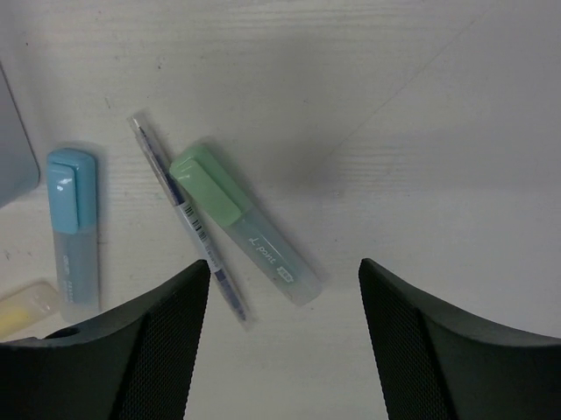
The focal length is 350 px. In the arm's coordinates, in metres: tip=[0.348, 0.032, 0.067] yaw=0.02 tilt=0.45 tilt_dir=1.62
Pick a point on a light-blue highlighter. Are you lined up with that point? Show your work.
Light-blue highlighter: at (70, 224)
Where the gripper would land: (286, 203)
Error right in the image: about -0.121 m
Error up in the image: about -0.006 m
Image right, in the arm's axes = (cos(yaw), sin(yaw)) = (cos(0.02), sin(0.02)) = (1.000, 0.020)
Image up, in the arm's axes = (-sin(yaw), cos(yaw)) = (-0.020, 1.000)
Move = error right * image right + error up * image up = -0.121 * (1.000, 0.020) + (-0.006) * (-0.020, 1.000) = (-0.121, -0.008) m
New position = tip + move = (0.348, 0.032) + (-0.121, -0.008) = (0.227, 0.024) m
Length of the move = sqrt((-0.121)^2 + (-0.008)^2) = 0.121 m
Lined up (within 0.02 m)? 0.121 >= 0.02, so no
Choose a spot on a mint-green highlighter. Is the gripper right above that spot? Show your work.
Mint-green highlighter: at (242, 224)
Where the gripper would land: (286, 203)
Error right in the image: about -0.026 m
Error up in the image: about -0.012 m
Image right, in the arm's axes = (cos(yaw), sin(yaw)) = (cos(0.02), sin(0.02)) = (1.000, 0.020)
Image up, in the arm's axes = (-sin(yaw), cos(yaw)) = (-0.020, 1.000)
Move = error right * image right + error up * image up = -0.026 * (1.000, 0.020) + (-0.012) * (-0.020, 1.000) = (-0.026, -0.013) m
New position = tip + move = (0.348, 0.032) + (-0.026, -0.013) = (0.322, 0.019) m
Length of the move = sqrt((-0.026)^2 + (-0.013)^2) = 0.029 m
Lined up (within 0.02 m)? 0.029 >= 0.02, so no
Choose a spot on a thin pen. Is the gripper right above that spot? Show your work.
Thin pen: at (188, 219)
Where the gripper would land: (286, 203)
Error right in the image: about -0.057 m
Error up in the image: about -0.008 m
Image right, in the arm's axes = (cos(yaw), sin(yaw)) = (cos(0.02), sin(0.02)) = (1.000, 0.020)
Image up, in the arm's axes = (-sin(yaw), cos(yaw)) = (-0.020, 1.000)
Move = error right * image right + error up * image up = -0.057 * (1.000, 0.020) + (-0.008) * (-0.020, 1.000) = (-0.057, -0.009) m
New position = tip + move = (0.348, 0.032) + (-0.057, -0.009) = (0.291, 0.023) m
Length of the move = sqrt((-0.057)^2 + (-0.009)^2) = 0.058 m
Lined up (within 0.02 m)? 0.058 >= 0.02, so no
